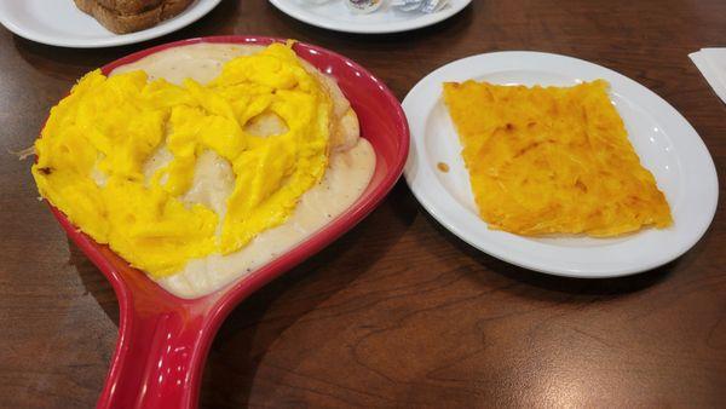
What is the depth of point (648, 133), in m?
0.338
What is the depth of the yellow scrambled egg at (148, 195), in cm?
28.3
